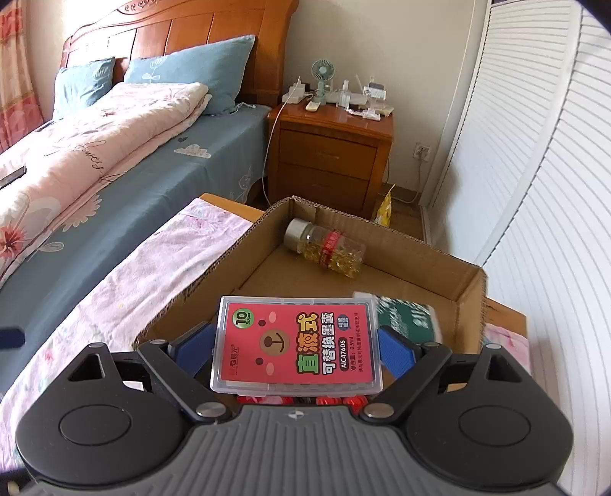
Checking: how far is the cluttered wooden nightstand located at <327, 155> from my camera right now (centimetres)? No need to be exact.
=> roughly 104 centimetres
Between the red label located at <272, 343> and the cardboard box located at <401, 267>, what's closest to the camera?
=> the red label
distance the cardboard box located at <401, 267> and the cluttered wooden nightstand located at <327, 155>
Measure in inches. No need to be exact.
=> roughly 33 inches
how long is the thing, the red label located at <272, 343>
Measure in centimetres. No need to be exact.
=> roughly 7 centimetres
